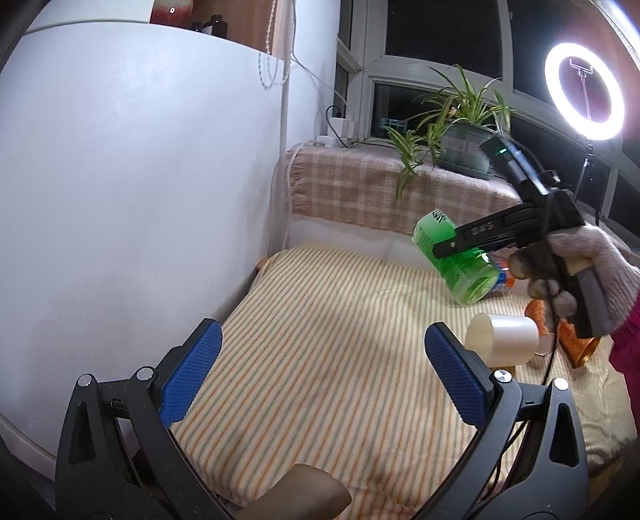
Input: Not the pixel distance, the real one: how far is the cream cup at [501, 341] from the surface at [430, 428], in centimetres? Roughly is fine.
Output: Around 13 cm, point to point.
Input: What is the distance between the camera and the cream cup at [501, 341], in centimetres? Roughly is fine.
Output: Approximately 22 cm.
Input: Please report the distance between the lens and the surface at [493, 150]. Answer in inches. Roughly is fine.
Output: About 7 in.
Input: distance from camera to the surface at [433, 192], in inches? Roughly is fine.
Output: Approximately 16 in.
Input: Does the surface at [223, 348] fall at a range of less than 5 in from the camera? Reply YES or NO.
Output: NO.
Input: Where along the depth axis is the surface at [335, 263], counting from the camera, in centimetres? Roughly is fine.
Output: I'd say 47 cm.
